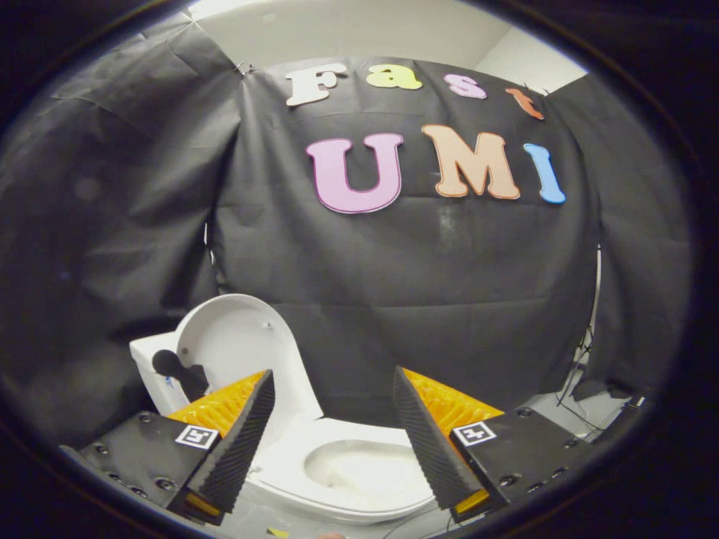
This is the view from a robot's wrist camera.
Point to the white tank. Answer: (x=149, y=374)
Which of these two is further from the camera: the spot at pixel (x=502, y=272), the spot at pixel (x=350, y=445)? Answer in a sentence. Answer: The spot at pixel (x=502, y=272) is the farther one.
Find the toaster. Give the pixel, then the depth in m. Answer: This image doesn't seem to have a toaster in it.
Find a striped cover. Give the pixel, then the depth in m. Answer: I can't see the striped cover here.
